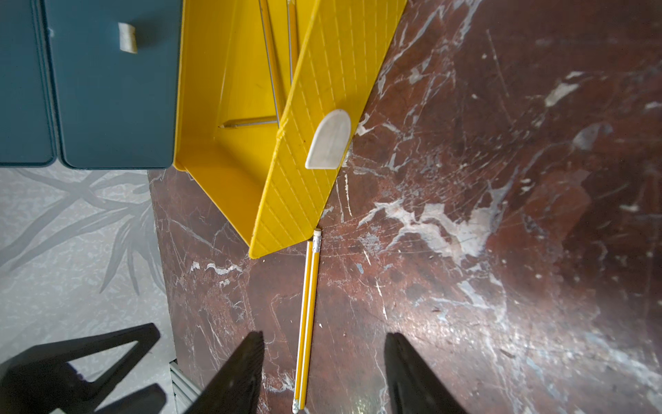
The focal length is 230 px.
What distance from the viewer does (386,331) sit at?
0.180 metres

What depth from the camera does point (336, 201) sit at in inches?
7.83

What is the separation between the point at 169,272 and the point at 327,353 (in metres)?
0.474

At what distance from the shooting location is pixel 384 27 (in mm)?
144

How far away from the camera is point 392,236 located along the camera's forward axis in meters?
0.168

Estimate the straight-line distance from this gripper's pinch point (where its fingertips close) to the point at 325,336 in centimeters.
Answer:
14.3

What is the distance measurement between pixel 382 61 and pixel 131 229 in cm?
69.4

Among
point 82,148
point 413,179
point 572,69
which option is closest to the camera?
point 572,69

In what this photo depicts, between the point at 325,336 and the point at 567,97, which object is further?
the point at 325,336

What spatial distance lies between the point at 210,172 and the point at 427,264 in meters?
0.220

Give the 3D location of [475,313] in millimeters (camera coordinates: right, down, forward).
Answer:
(91, 58, 139)

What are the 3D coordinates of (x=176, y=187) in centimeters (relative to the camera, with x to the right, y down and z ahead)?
(-28.0, -3.7, 44.5)

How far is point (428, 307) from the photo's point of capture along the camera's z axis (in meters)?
0.157

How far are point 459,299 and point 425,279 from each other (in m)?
0.022

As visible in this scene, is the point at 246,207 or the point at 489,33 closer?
the point at 489,33

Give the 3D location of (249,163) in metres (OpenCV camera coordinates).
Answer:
(-0.084, -0.047, 0.267)

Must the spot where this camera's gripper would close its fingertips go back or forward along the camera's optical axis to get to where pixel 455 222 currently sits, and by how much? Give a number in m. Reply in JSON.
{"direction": "forward", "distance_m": 0.046}

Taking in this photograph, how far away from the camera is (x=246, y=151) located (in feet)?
0.885

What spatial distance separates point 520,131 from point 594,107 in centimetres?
2.5

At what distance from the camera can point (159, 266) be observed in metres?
0.618

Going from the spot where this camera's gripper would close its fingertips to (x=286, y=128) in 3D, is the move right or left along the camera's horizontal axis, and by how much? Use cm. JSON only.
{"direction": "left", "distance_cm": 2.2}

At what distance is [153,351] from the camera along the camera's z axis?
1.933 ft

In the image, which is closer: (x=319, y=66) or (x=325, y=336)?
(x=319, y=66)

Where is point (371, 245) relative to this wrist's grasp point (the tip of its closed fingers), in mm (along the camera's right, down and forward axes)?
(37, -24, 86)

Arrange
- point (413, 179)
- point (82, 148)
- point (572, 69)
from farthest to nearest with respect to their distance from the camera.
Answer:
point (82, 148) > point (413, 179) > point (572, 69)

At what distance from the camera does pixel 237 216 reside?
202 millimetres

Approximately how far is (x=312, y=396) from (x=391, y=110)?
0.268 meters
